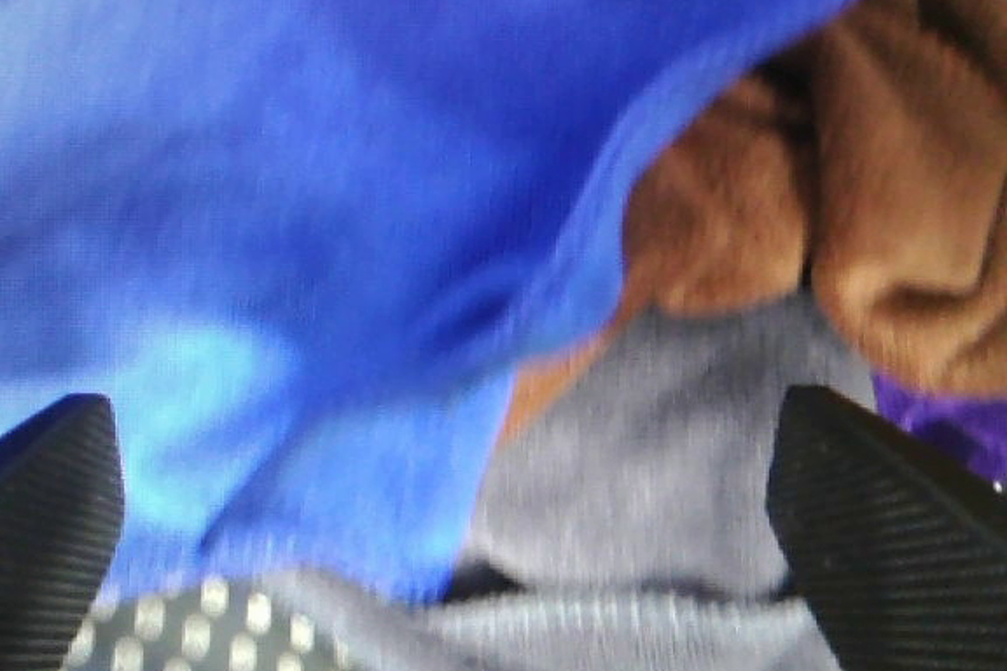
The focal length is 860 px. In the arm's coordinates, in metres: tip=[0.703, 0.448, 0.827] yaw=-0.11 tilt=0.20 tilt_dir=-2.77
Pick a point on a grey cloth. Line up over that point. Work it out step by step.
Grey cloth: pixel (619, 507)
Where the gripper would land: (451, 421)
Error right in the picture: about 0.028 m
Error up in the picture: about -0.031 m
Picture right, in the arm's axes = (cos(yaw), sin(yaw)) = (cos(-0.11), sin(-0.11)) = (0.994, -0.110)
Picture up, in the arm's axes = (-sin(yaw), cos(yaw)) = (0.110, 0.994)
Move = error right * picture right + error up * picture up = 0.028 * (0.994, -0.110) + (-0.031) * (0.110, 0.994) = (0.024, -0.034) m
Goal = tip + move = (0.703, 0.448) + (0.024, -0.034) = (0.727, 0.414) m
Length of the move = sqrt(0.024^2 + (-0.034)^2) = 0.042 m
Lined up before moving (within 0.02 m)? 0.042 >= 0.02, so no
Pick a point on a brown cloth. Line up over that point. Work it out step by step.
Brown cloth: pixel (845, 172)
Where the gripper would land: (451, 421)
Error right in the picture: about 0.057 m
Error up in the picture: about 0.030 m
Picture right, in the arm's axes = (cos(yaw), sin(yaw)) = (cos(-0.11), sin(-0.11)) = (0.994, -0.110)
Picture up, in the arm's axes = (-sin(yaw), cos(yaw)) = (0.110, 0.994)
Move = error right * picture right + error up * picture up = 0.057 * (0.994, -0.110) + 0.030 * (0.110, 0.994) = (0.060, 0.024) m
Goal = tip + move = (0.703, 0.448) + (0.060, 0.024) = (0.763, 0.472) m
Length of the move = sqrt(0.060^2 + 0.024^2) = 0.065 m
Lined up before moving (within 0.02 m)? 0.065 >= 0.02, so no
